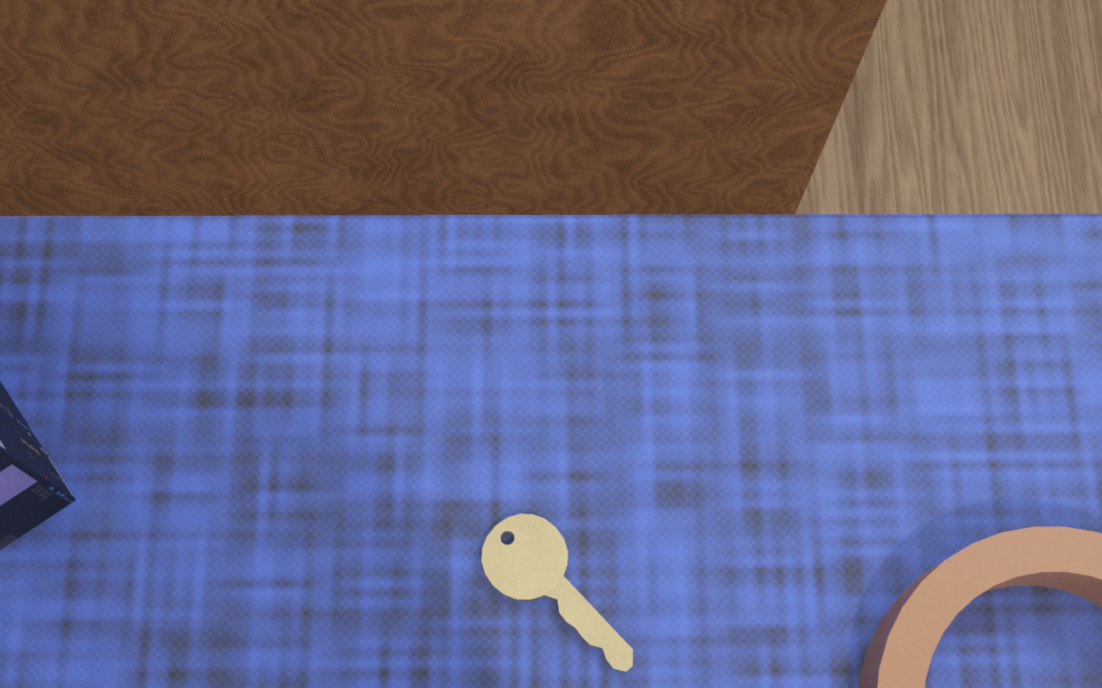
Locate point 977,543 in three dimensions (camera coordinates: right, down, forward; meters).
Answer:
(0.114, 0.053, 0.384)

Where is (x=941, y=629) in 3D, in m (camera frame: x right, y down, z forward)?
(0.102, 0.075, 0.377)

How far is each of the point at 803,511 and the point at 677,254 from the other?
0.086m

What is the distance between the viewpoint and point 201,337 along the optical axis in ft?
1.396

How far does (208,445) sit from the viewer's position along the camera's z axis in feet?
1.363

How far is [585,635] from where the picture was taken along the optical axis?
39.6cm

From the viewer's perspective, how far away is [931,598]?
38.0 centimetres

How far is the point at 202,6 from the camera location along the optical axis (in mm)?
988

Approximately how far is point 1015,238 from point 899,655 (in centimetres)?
13.9

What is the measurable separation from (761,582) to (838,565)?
0.022m

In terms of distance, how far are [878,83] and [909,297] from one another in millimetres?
1055

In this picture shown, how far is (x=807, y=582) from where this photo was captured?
405 millimetres

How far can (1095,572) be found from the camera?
0.382 m

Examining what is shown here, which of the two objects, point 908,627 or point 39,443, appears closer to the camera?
point 908,627

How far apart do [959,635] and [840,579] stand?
36 mm

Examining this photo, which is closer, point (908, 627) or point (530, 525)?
point (908, 627)

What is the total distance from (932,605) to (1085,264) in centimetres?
12.5

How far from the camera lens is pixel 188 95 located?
1.110 metres

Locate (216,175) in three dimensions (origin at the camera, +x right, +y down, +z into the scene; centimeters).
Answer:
(-29.0, -14.7, 124.8)

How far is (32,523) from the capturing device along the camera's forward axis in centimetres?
40.3
